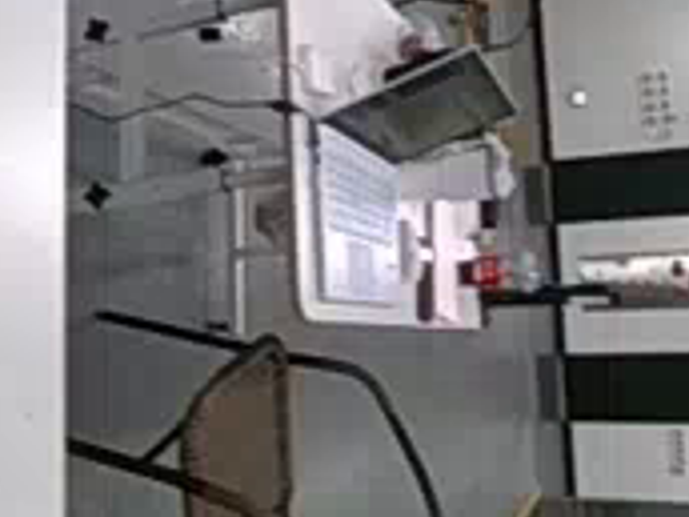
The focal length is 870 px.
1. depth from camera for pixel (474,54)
Roughly 1.13 m.
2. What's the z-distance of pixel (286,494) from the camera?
1.75 m from the camera.
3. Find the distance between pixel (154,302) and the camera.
2.12 m, roughly.
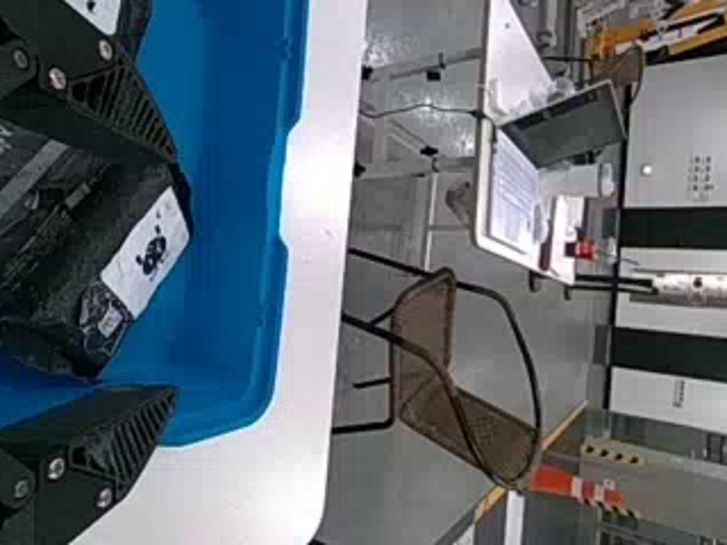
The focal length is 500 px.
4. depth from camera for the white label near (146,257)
Roughly 0.27 m.
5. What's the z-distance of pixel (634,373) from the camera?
7.54 m from the camera.
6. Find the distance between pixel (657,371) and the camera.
7.40 m, roughly.
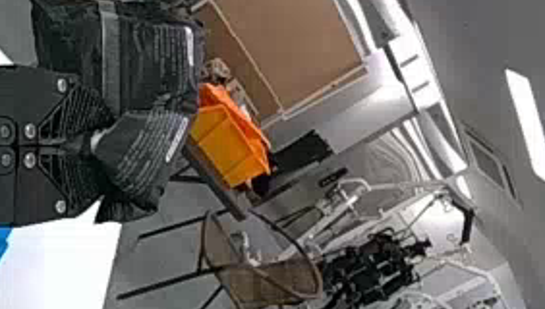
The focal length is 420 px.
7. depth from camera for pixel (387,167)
Roughly 5.41 m.
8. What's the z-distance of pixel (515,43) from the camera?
3.37 m from the camera.
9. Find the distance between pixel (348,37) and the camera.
3.82 m, roughly.
